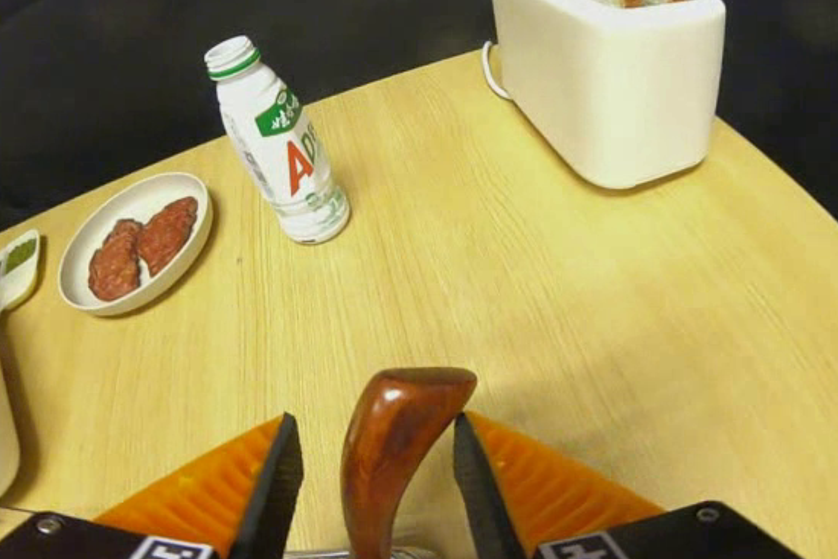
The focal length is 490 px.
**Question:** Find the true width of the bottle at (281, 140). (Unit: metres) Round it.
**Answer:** 0.06 metres

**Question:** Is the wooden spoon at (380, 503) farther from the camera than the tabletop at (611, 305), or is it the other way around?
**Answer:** The tabletop

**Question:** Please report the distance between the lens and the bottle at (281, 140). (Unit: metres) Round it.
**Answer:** 0.35 metres

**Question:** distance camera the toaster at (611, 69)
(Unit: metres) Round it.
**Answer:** 0.27 metres

